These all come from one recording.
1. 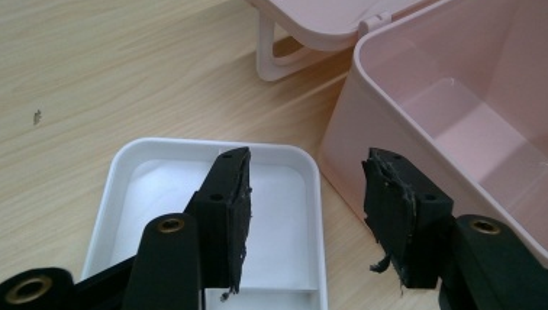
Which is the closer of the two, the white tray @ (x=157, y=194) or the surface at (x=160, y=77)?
white tray @ (x=157, y=194)
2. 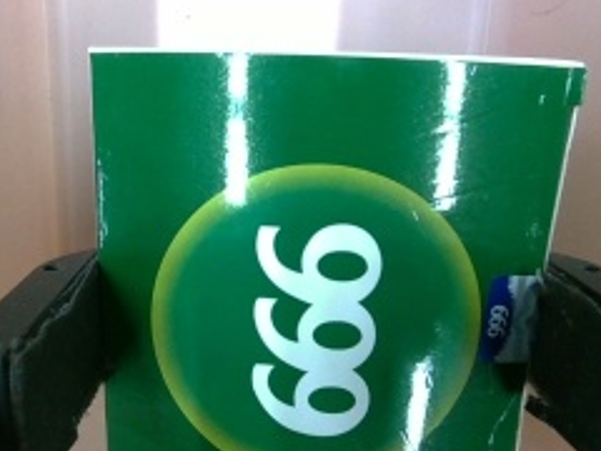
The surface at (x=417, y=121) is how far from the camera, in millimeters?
72
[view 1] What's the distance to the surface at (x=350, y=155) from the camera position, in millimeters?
222
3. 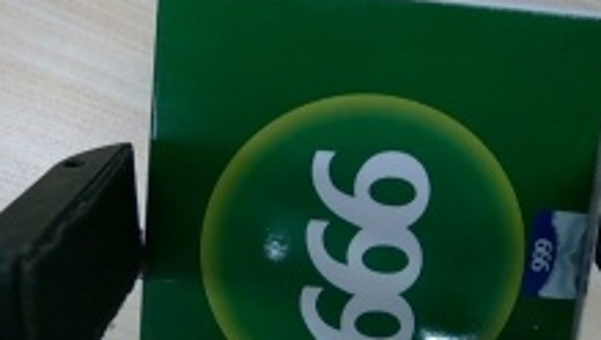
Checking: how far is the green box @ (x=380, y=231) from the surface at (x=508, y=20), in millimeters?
34
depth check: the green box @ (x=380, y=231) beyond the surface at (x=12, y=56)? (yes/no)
No.
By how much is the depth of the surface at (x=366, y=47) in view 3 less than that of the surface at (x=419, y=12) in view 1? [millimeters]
119
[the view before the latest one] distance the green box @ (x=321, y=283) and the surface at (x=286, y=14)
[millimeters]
123
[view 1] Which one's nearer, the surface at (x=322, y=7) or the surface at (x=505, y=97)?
surface at (x=322, y=7)
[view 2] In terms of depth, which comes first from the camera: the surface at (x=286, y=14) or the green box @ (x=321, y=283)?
green box @ (x=321, y=283)
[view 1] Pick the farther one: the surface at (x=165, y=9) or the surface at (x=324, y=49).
surface at (x=165, y=9)
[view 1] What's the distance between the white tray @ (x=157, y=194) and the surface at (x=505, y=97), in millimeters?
345
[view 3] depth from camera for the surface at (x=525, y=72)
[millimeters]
80
